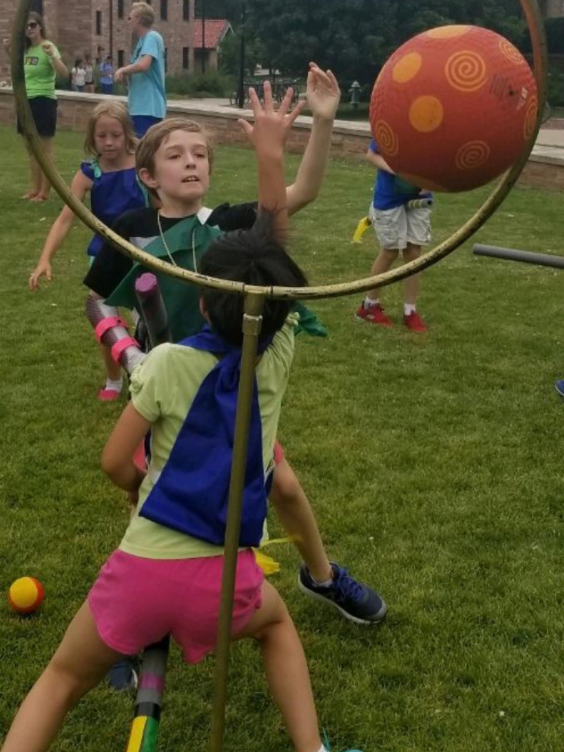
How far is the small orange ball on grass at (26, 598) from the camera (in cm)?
325.4
